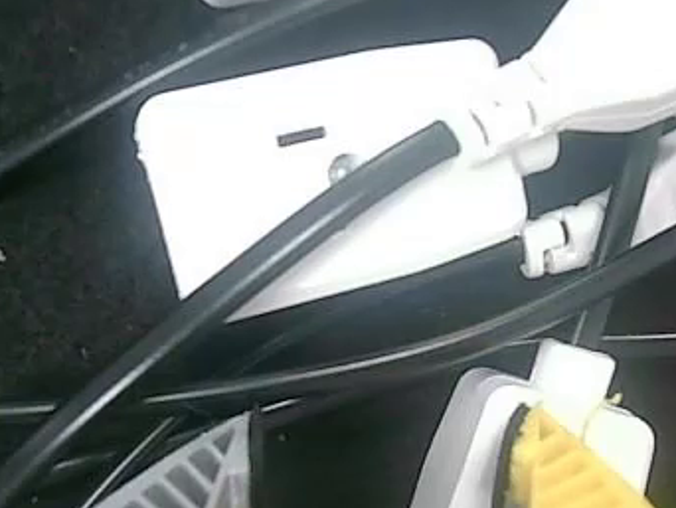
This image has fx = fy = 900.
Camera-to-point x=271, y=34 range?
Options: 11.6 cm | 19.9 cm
11.6 cm
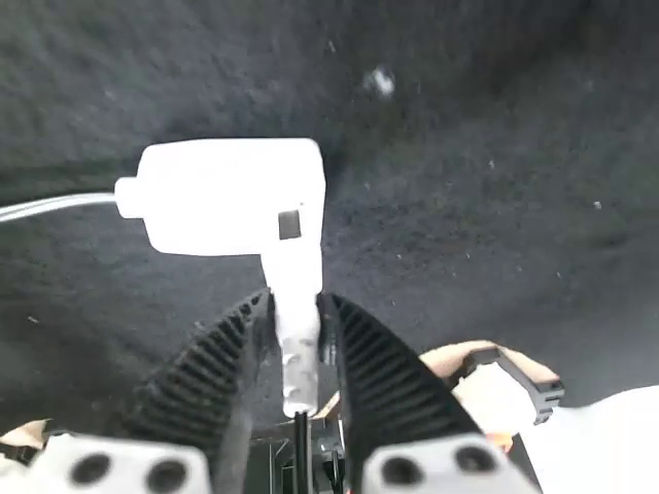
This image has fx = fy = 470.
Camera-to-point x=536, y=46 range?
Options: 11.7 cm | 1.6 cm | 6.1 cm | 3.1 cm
11.7 cm
